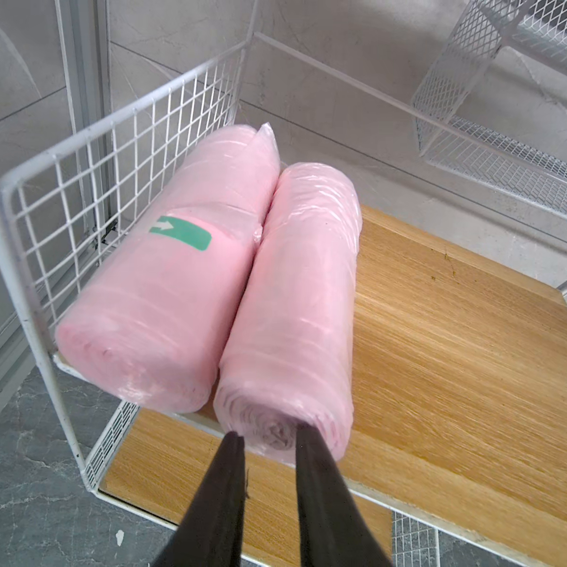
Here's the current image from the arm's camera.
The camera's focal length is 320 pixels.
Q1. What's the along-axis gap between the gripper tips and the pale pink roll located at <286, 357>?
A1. 8 millimetres

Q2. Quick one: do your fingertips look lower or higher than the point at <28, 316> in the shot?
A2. lower

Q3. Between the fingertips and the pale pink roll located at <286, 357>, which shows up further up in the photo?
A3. the pale pink roll located at <286, 357>

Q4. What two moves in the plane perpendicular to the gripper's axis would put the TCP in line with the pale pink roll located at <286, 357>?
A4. 4 millimetres to the right and 27 millimetres up

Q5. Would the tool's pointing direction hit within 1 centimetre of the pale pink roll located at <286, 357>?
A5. no

